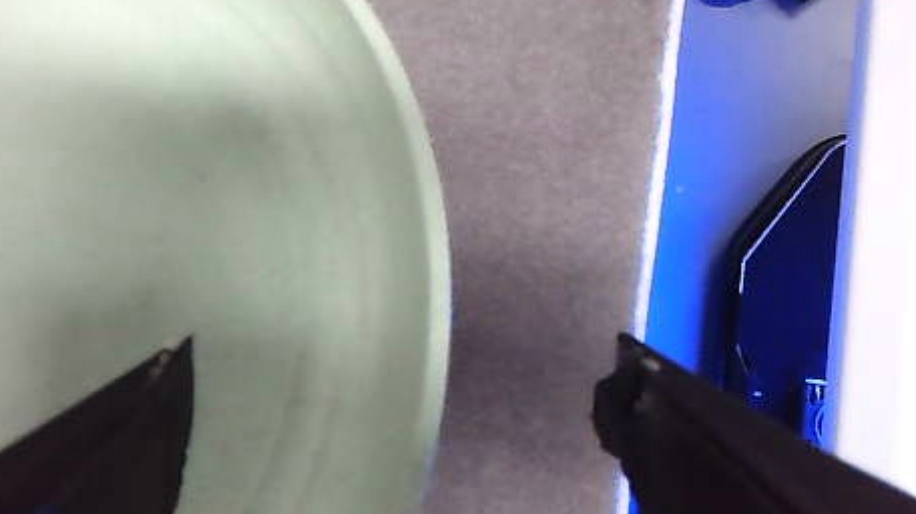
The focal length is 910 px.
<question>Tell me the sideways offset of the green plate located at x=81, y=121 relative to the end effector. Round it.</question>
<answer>Left by 0.07 m.</answer>
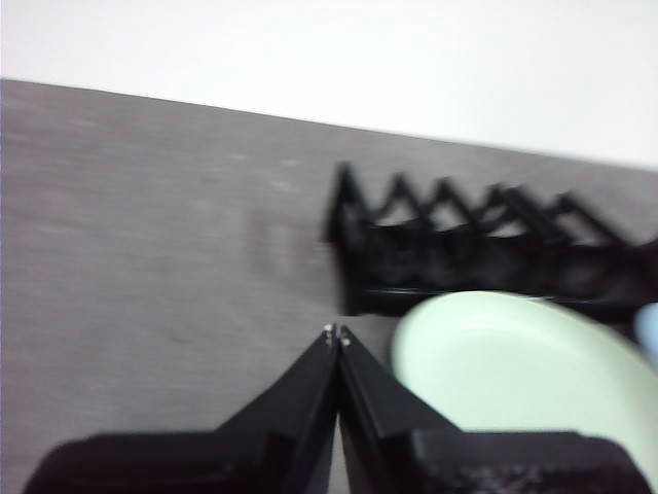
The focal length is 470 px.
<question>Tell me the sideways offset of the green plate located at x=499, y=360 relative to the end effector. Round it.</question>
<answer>Right by 0.12 m.</answer>
